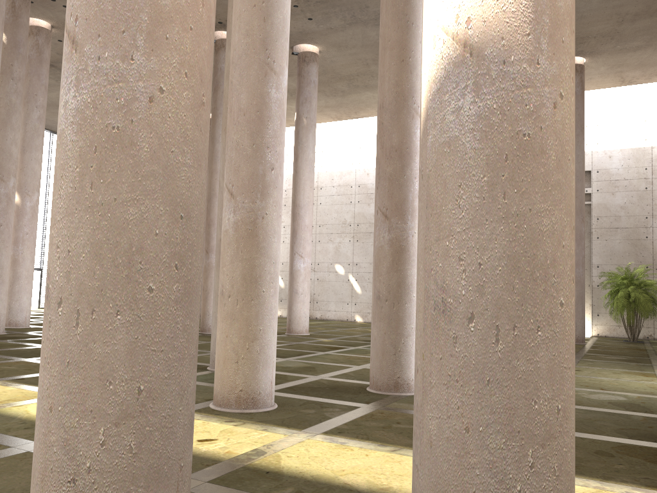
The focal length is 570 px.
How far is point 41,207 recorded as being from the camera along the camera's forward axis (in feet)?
109

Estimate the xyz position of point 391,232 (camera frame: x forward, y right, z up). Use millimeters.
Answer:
(8965, 996, 227)

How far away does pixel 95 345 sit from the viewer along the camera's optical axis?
2.70 meters

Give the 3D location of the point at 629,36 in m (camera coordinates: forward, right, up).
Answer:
(19.23, 10.16, 7.10)

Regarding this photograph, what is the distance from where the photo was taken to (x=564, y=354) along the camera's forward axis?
2679mm

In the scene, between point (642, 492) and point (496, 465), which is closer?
point (496, 465)

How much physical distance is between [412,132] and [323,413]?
457cm

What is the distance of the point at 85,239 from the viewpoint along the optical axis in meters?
2.75

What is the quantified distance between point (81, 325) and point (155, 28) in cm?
152

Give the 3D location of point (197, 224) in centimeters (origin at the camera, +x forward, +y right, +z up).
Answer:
(306, -71, 12)

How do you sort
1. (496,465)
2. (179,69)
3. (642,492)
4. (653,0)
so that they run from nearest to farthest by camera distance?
(496,465)
(179,69)
(642,492)
(653,0)

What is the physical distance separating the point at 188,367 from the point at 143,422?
1.19 feet

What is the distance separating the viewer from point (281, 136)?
25.1 ft

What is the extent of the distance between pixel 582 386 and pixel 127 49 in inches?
393

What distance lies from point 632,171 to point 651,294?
5.87 m

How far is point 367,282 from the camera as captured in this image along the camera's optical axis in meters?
30.0

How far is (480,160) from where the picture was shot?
106 inches

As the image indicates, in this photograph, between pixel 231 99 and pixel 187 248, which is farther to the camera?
pixel 231 99

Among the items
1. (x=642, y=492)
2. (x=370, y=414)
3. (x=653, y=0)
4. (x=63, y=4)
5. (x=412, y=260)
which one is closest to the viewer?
(x=642, y=492)

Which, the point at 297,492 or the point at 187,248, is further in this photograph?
the point at 297,492

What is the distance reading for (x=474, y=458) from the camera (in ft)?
8.50

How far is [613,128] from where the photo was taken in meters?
25.2

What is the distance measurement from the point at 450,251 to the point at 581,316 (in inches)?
776
